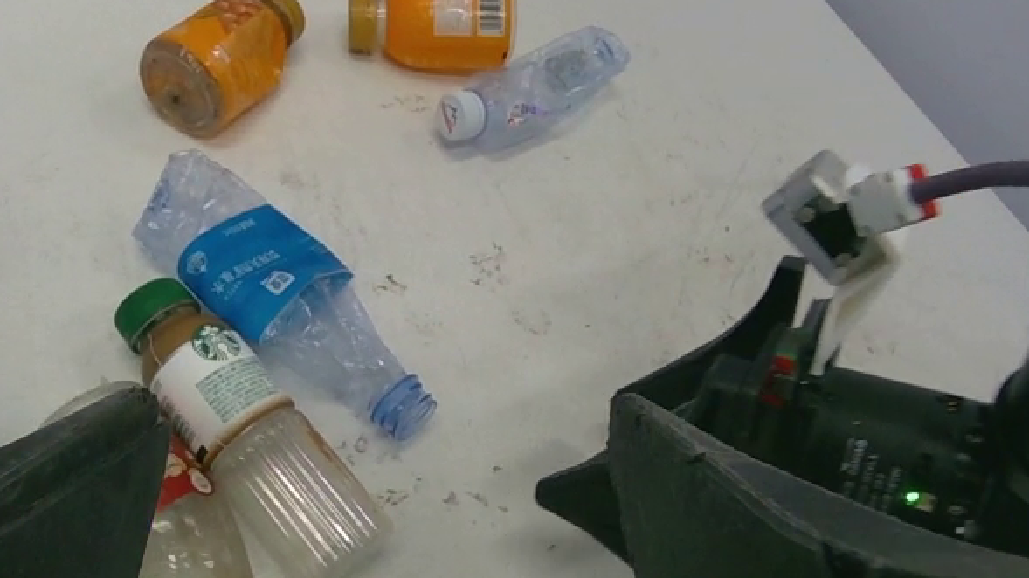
Turn this photo 90° to the right: does the white cap located at [460, 105] end up above or below the orange bottle located at [214, 58]? below
To keep a napkin apart from the orange bottle located at [214, 58], which side of the photo, left or right, should it be placed on? right
